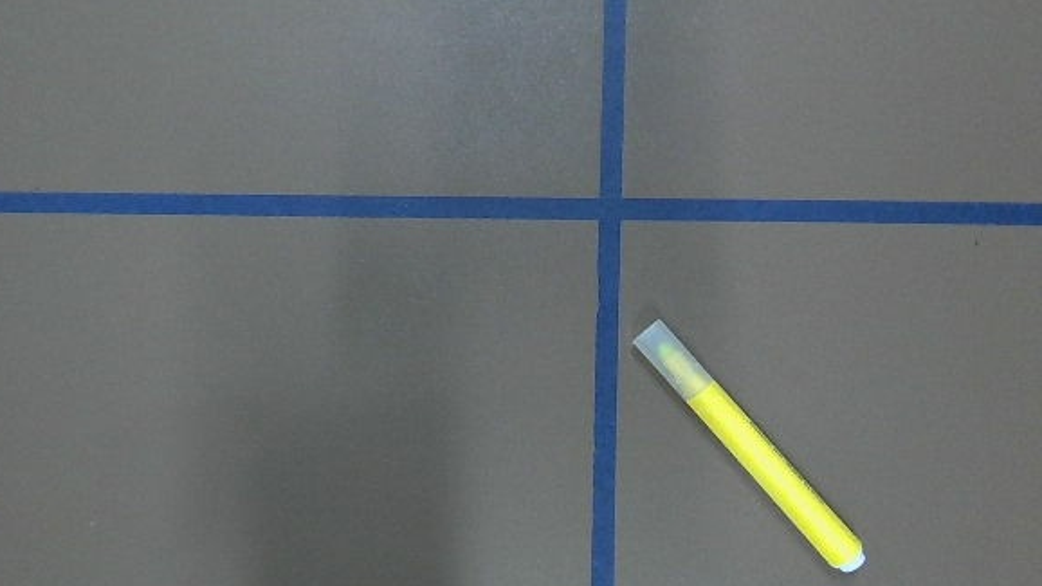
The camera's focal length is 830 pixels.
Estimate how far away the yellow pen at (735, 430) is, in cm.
34.7
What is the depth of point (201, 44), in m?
0.392
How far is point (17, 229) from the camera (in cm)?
39.2
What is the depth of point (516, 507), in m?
0.370
